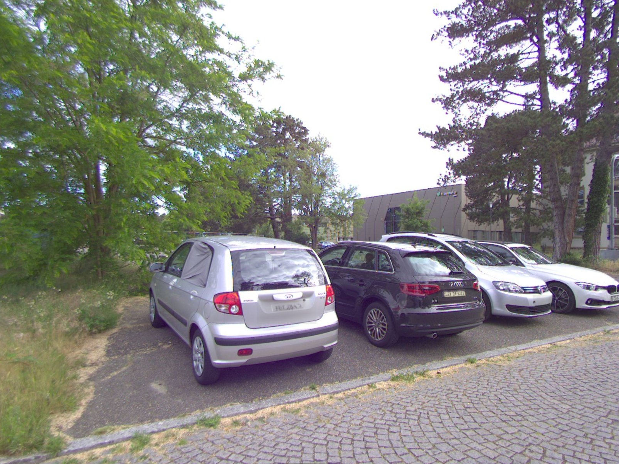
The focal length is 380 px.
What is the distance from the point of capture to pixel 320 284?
4.30 m

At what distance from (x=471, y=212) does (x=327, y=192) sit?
1750 centimetres

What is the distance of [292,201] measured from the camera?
48.3 m

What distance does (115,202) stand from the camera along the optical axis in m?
6.79

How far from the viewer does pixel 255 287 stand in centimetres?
384

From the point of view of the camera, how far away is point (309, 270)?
463cm

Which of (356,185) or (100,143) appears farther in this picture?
(356,185)

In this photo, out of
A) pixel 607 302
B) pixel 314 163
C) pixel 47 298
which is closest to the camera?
pixel 47 298

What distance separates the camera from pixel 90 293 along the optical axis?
6712mm

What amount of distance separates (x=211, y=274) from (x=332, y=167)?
142 feet

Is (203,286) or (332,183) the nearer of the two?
(203,286)

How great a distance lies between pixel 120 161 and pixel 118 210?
32.2 inches

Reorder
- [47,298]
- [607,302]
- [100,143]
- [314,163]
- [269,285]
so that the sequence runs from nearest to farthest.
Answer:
[269,285], [100,143], [47,298], [607,302], [314,163]

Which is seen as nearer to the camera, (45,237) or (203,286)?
(203,286)

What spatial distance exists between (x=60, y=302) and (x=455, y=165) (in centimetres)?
1707

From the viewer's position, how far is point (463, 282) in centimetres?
541

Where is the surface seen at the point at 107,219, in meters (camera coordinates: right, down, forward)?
(-4.03, -0.24, 7.56)

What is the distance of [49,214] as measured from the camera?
6.53 meters

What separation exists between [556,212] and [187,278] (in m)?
22.1

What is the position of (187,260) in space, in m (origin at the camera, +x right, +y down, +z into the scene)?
(-1.51, 0.34, 4.69)

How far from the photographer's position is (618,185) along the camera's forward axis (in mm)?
44664

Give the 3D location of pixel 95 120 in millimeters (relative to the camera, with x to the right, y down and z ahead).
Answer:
(-2991, -1501, 5298)

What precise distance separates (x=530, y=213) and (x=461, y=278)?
44448 millimetres
